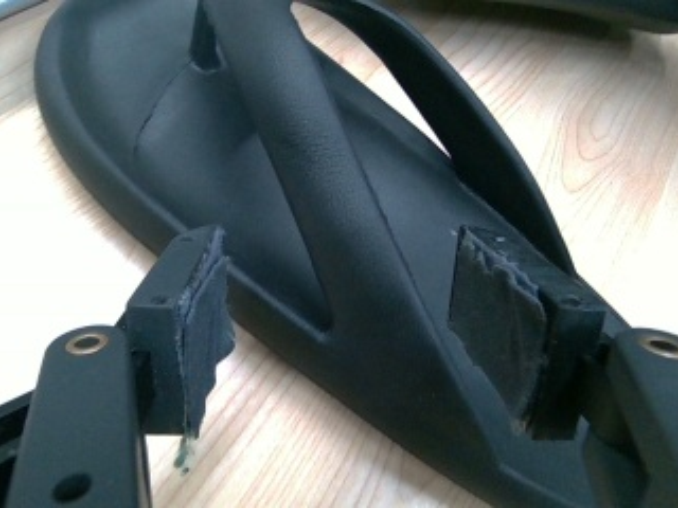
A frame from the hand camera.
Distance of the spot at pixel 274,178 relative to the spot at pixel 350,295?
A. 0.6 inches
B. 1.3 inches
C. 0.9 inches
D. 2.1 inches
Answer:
D
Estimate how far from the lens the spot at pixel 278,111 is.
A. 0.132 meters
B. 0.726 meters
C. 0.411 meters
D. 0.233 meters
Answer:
A
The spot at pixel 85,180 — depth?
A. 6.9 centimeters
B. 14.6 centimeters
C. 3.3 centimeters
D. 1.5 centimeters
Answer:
B
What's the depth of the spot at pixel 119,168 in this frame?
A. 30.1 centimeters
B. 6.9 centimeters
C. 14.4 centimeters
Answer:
C
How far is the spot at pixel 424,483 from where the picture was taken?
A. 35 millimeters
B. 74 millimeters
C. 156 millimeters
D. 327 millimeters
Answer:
C
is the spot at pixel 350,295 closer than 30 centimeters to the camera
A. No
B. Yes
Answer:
B
